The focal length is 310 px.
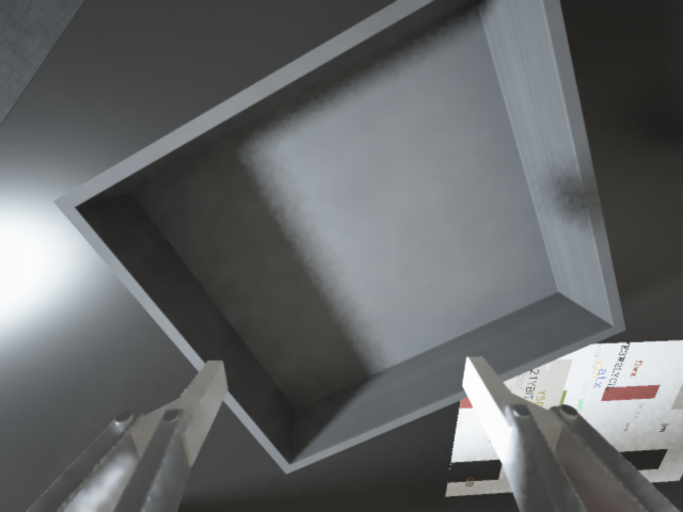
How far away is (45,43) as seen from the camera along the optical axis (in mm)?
770

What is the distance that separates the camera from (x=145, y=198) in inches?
9.10

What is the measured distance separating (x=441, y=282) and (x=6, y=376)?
0.40 meters

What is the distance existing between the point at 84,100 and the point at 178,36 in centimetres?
7.8

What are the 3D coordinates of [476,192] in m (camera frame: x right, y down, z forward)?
(0.106, -0.050, 0.244)

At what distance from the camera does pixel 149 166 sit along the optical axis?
0.18 m

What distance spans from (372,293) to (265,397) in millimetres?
129

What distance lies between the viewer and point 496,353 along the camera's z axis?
254 millimetres

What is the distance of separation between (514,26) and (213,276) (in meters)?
0.27

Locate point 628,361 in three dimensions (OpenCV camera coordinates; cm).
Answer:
(29.2, 10.7, 31.6)

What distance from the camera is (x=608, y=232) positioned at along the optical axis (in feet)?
0.87

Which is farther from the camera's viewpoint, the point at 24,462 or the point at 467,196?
the point at 24,462

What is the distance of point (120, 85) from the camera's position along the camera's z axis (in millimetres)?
208

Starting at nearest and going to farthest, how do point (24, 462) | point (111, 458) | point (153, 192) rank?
point (111, 458), point (153, 192), point (24, 462)

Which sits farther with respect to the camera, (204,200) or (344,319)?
(344,319)

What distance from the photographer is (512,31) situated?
18.4 centimetres

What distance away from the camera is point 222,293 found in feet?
0.86
